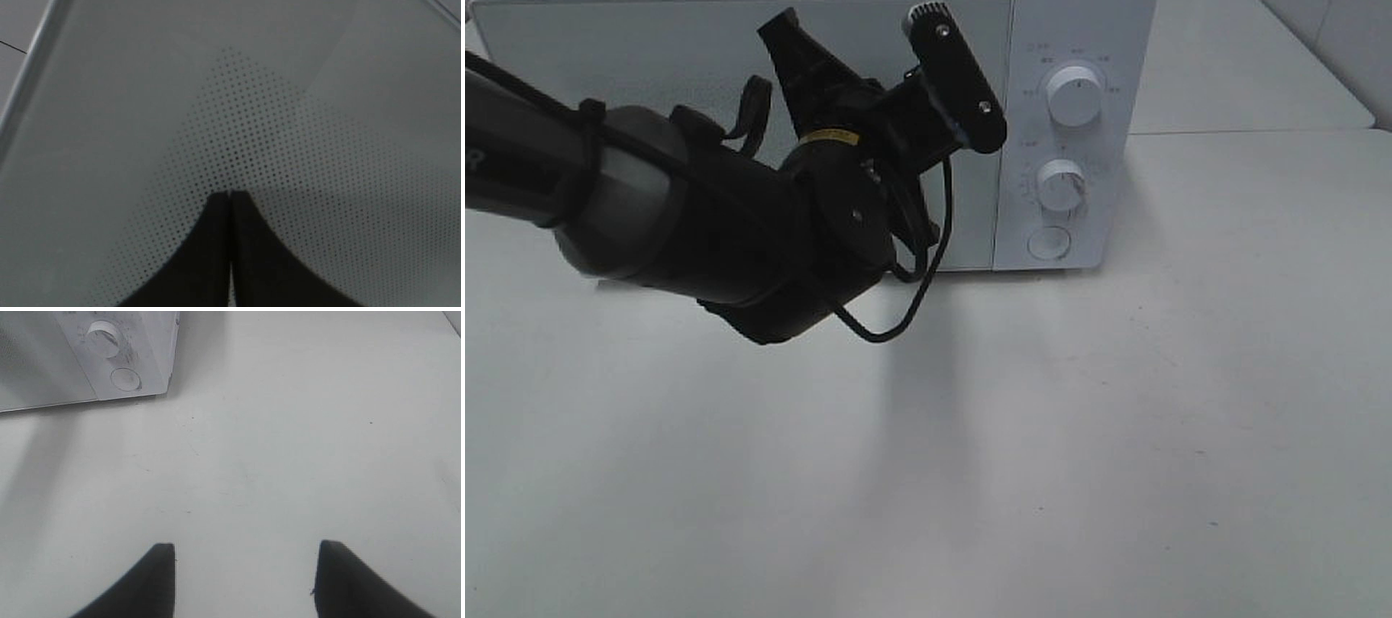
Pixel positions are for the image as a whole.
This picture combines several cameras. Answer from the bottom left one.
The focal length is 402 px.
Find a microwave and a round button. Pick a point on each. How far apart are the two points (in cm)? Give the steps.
Microwave: pixel (60, 354), depth ≈ 47.7 cm
Round button: pixel (125, 378), depth ≈ 50.7 cm
Gap in the image plane ≈ 7.0 cm
Depth gap = 50.7 − 47.7 = 3.0 cm
Distance = √(gap in the image plane² + depth gap²) = √(7.0² + 3.0²) = 7.6 cm
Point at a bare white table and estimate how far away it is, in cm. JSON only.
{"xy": [326, 409], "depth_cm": 49.8}
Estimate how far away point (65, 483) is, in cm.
47.1
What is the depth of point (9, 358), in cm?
48.0
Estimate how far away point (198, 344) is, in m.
0.62
